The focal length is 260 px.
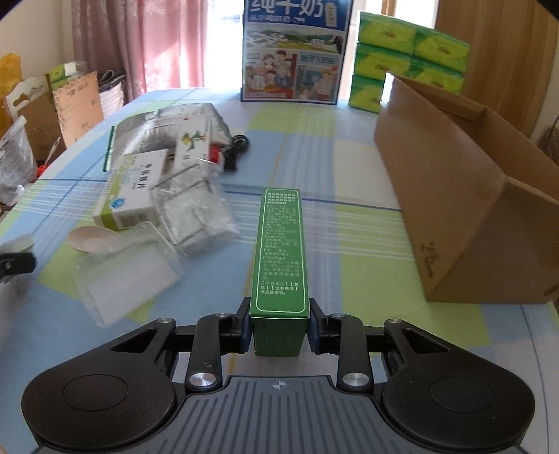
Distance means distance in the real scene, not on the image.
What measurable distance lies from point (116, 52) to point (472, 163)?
1856 mm

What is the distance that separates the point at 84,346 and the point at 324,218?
25.3 centimetres

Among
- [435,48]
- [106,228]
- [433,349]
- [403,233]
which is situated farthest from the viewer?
[435,48]

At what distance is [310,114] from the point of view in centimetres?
48.1

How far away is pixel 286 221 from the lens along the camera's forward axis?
0.155m

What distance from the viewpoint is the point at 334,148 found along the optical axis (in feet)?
1.249

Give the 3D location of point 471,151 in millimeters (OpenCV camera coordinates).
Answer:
(138, -65, 141)

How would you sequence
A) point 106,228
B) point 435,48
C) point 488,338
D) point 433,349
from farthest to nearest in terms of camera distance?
point 435,48 → point 106,228 → point 488,338 → point 433,349

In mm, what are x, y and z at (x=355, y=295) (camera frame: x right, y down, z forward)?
(63, 44, 204)

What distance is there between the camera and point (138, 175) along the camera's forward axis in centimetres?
26.4

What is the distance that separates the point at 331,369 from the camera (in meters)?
0.159

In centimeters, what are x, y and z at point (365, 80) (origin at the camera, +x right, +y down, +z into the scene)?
(19.9, -36.6, 49.1)

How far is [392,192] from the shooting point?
1.022ft

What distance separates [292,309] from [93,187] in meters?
0.332

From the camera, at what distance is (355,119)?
48.8 cm

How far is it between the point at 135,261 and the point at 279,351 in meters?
0.151

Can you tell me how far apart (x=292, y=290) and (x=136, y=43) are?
1.690 meters

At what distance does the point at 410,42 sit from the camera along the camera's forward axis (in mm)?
392

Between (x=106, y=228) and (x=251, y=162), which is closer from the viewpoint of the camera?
(x=106, y=228)

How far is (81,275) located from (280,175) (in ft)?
0.827

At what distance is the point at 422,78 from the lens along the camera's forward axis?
1.424ft

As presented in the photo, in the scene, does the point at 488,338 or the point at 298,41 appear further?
the point at 298,41

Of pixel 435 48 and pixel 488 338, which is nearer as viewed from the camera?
pixel 488 338
